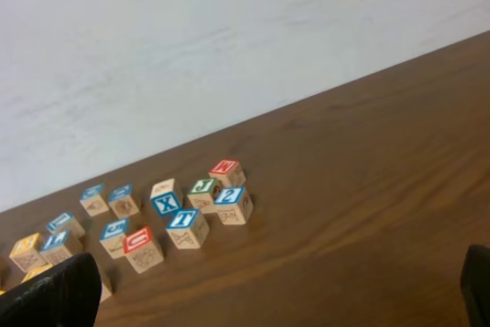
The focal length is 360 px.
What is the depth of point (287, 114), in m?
0.589
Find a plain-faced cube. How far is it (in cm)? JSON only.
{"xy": [142, 254], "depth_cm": 36.6}
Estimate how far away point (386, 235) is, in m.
0.314
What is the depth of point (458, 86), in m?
0.490
